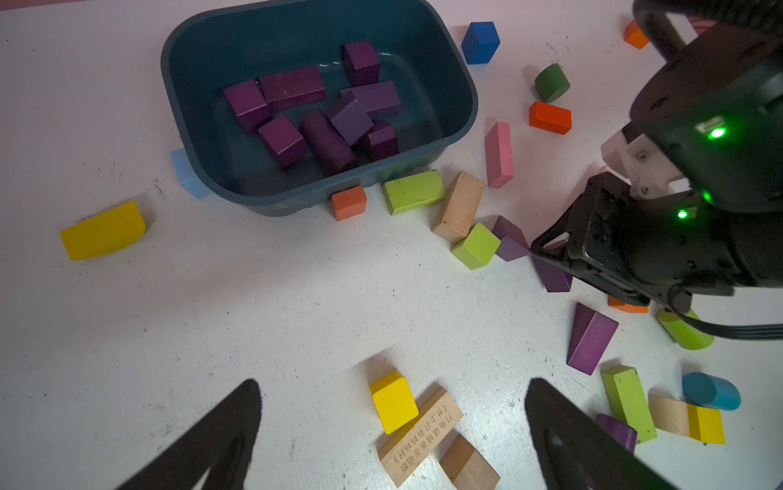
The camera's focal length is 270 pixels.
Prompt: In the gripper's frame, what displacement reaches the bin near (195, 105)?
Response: Left: 16cm, then up: 8cm, then forward: 19cm.

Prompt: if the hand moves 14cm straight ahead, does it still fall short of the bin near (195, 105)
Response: Yes.

